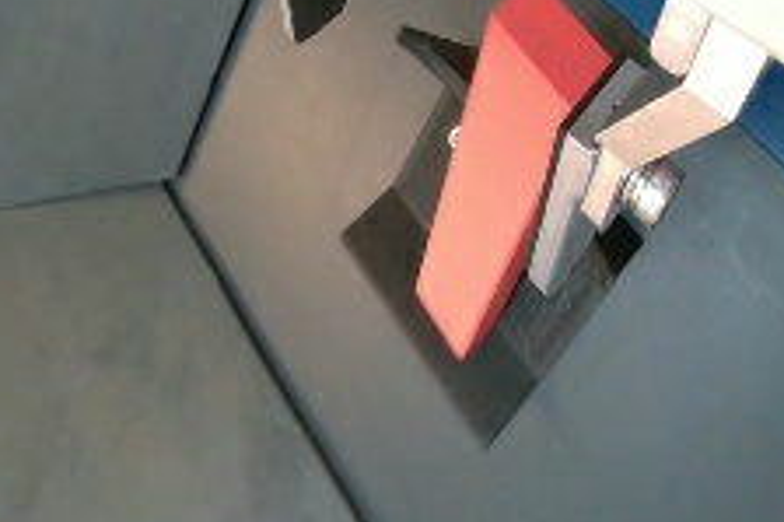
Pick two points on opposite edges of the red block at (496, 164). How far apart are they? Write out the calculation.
Physical size ≈ 15.0 cm
Edge pixels: (432, 318), (563, 8)
Size in pixels = √((563 - 432)² + (318 - 8)²) = 337 px
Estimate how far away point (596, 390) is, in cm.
28.4
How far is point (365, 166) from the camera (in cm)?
34.8
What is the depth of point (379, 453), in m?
0.36
